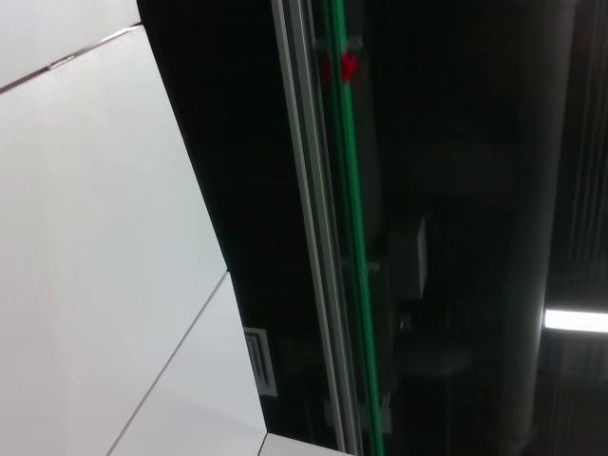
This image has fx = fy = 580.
Of pixel (411, 241) and pixel (122, 197), the one nearer the lens is pixel (122, 197).
The depth at pixel (530, 411) is 3.0 metres.
The camera sees pixel (466, 366) at a depth of 2.9 metres.
